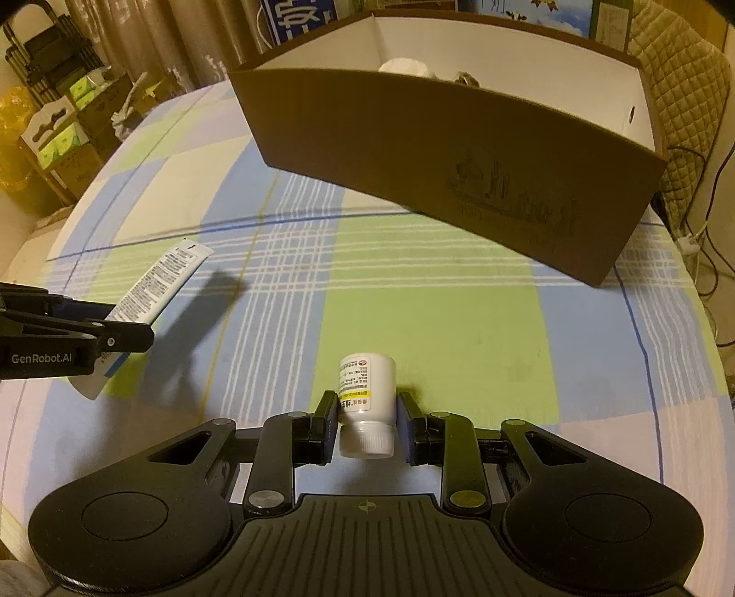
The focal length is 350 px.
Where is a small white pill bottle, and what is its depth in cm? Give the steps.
Pixel: (368, 395)
Edges: (366, 352), (366, 459)
Size in pixels = 459 - 352 = 107 px
True size: about 4.4 cm
Distance from the camera = focal length * true size / size in pixels = 350 * 4.4 / 107 = 14.4 cm
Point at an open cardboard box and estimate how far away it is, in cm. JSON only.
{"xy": [414, 152], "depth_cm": 21.6}
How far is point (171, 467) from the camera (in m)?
0.061
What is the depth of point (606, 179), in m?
0.142
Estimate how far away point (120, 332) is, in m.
0.163
